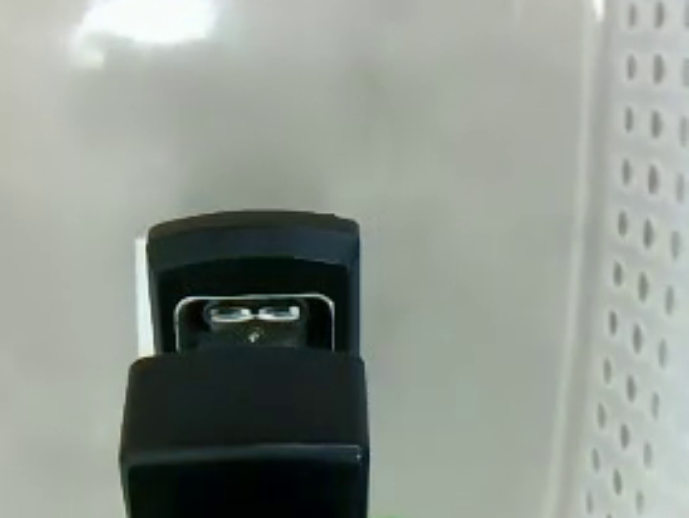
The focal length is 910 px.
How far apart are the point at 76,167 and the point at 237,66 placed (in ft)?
0.138

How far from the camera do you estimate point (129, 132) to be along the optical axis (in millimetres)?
197

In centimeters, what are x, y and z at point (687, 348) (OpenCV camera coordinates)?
(7.3, 1.8, 18.4)

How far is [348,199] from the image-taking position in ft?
0.681

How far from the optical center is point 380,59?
20.1 centimetres

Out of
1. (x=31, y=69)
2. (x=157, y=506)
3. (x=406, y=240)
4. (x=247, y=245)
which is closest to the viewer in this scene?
(x=157, y=506)

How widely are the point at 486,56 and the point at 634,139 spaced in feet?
0.126

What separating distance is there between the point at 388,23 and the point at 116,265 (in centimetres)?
8.2

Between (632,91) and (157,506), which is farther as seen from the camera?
(632,91)

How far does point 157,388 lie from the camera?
0.094m

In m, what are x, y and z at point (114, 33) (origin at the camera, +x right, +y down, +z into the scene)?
(-0.049, -0.050, 0.191)

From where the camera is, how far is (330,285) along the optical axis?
0.127 meters

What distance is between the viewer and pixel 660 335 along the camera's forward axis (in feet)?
0.631

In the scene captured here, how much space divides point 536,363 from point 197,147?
9.8 cm

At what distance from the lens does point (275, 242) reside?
0.126 metres

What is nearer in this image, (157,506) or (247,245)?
(157,506)

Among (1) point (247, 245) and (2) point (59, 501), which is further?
(2) point (59, 501)

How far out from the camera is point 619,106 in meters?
0.203

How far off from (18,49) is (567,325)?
14.5 centimetres

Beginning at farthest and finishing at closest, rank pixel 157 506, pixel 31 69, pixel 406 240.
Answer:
1. pixel 406 240
2. pixel 31 69
3. pixel 157 506

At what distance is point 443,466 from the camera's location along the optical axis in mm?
227

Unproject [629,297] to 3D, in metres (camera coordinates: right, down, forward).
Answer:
(0.066, 0.008, 0.204)
